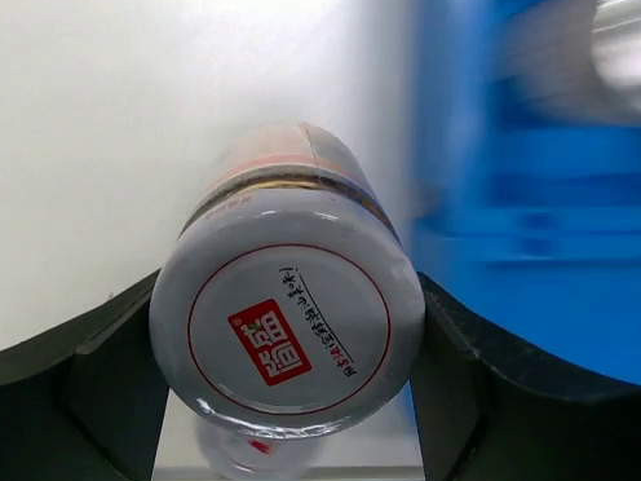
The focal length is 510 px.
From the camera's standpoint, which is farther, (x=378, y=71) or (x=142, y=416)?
(x=378, y=71)

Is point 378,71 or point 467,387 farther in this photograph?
point 378,71

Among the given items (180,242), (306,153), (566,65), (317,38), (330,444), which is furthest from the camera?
(330,444)

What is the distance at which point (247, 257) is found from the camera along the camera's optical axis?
104 mm

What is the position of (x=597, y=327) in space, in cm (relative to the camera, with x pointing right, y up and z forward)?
(18.5, -5.8, 34.2)

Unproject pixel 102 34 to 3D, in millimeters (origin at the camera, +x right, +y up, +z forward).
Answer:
(-119, 113, 270)

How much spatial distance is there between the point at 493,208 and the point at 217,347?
133 mm

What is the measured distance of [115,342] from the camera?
0.326 feet

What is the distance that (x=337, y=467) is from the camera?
34.9cm

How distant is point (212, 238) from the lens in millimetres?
103

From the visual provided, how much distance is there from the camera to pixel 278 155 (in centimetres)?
13.7

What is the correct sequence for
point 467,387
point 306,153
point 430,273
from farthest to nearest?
point 430,273 > point 306,153 > point 467,387

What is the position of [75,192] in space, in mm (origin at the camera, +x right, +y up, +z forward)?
(-142, 28, 288)

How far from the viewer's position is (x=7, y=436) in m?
0.066

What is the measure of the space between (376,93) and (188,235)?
0.213 metres

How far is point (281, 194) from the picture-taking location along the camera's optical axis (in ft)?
0.345

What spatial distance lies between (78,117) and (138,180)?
0.048 meters

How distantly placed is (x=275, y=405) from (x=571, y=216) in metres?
0.150

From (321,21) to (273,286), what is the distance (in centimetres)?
21.8

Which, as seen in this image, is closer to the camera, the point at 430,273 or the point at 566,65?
the point at 566,65

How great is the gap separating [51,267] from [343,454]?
0.223m

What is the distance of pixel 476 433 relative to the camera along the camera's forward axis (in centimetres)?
7.9

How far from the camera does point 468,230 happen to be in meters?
0.202
